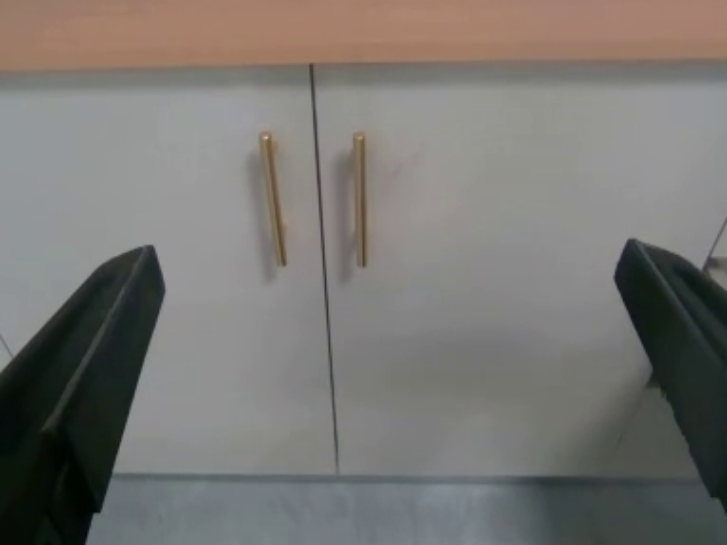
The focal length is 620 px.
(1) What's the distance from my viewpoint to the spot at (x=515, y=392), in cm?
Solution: 81.2
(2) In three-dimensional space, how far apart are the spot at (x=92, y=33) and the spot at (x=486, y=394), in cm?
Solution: 61.1
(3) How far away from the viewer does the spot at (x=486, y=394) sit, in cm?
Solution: 81.1
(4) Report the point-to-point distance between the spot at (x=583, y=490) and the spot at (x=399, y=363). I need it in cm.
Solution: 50.2
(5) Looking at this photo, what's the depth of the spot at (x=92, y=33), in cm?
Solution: 51.5
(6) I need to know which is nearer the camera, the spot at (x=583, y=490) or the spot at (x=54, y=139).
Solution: spot at (x=54, y=139)
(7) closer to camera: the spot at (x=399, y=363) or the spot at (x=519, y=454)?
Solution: spot at (x=399, y=363)
